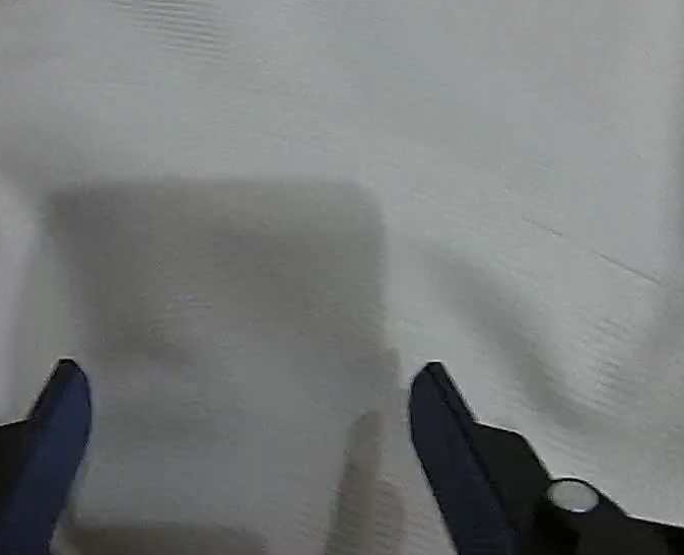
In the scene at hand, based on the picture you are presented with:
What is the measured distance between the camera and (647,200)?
193 mm

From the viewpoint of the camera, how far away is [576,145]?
0.659ft

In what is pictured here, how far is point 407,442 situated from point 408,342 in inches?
1.22

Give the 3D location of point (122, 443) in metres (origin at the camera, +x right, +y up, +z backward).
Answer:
(-0.077, -0.061, -0.212)

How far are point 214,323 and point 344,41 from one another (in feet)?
0.368

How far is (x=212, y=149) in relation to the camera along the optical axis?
0.220m

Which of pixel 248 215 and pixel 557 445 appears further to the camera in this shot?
pixel 248 215

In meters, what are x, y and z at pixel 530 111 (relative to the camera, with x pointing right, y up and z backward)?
(0.066, 0.056, -0.206)

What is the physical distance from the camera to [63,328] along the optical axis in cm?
22.5

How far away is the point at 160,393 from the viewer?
0.688 ft

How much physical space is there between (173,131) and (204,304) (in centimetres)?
6.8

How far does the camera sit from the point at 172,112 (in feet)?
0.746

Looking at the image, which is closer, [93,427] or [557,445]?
[557,445]

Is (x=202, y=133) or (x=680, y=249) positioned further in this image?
(x=202, y=133)

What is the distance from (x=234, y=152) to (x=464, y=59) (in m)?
0.089

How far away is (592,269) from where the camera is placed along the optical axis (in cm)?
19.1

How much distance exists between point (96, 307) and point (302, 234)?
0.082m

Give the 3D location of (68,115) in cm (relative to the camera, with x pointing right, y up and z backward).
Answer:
(-11.5, 6.8, -24.2)

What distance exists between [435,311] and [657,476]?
90 mm

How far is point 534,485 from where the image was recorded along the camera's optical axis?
0.287ft

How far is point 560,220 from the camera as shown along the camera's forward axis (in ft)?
0.643
